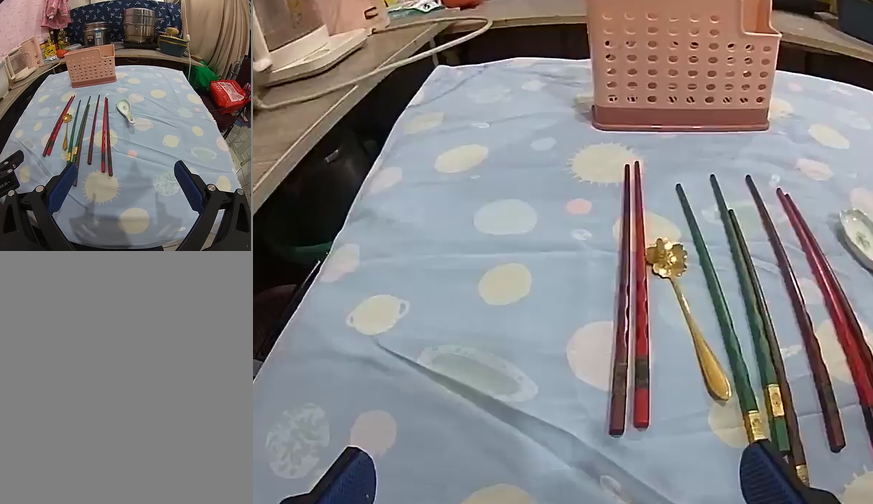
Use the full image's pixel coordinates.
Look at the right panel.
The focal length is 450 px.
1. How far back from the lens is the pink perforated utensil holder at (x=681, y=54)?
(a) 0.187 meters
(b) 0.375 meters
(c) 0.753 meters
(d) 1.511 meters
b
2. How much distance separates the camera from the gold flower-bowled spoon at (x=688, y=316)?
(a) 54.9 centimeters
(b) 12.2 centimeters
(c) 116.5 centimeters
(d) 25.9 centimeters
d
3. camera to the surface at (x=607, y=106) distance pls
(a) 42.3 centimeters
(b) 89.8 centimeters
a
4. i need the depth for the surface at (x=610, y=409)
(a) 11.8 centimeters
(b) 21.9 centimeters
b
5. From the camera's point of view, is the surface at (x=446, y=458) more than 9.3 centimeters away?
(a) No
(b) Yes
b
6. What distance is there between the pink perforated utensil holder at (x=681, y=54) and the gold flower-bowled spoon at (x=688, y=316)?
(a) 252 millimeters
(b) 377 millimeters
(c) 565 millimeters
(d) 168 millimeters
a
